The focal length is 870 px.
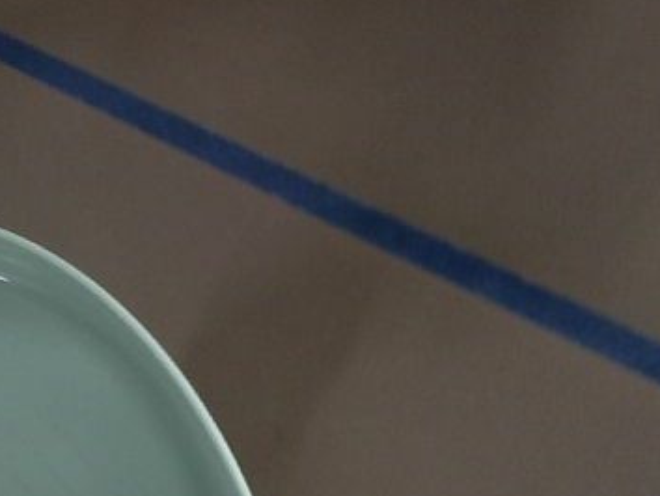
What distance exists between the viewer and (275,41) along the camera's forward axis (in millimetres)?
268

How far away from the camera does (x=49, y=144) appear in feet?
0.937

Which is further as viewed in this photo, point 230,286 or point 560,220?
point 230,286

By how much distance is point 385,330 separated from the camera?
0.253 meters

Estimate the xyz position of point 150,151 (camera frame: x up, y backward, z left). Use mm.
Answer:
(31, -276, 58)

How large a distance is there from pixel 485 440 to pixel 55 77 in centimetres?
18.0

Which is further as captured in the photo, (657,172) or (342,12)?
(342,12)

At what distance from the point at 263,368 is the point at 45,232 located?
0.089 m

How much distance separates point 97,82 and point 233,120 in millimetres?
51

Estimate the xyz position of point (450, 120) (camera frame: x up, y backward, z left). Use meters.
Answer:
(0.037, -0.253, -0.034)

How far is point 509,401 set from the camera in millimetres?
244

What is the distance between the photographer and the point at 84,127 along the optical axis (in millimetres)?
282

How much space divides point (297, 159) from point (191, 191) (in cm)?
3.6

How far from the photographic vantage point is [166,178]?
0.274 m

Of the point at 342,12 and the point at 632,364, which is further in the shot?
the point at 342,12

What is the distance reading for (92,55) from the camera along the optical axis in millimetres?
284

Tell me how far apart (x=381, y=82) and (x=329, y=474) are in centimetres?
11.6

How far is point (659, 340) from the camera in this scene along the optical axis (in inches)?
9.30

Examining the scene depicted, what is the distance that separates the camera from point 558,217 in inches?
9.62

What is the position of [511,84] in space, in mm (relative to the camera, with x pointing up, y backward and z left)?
(46, -250, -51)

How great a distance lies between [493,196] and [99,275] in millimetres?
125
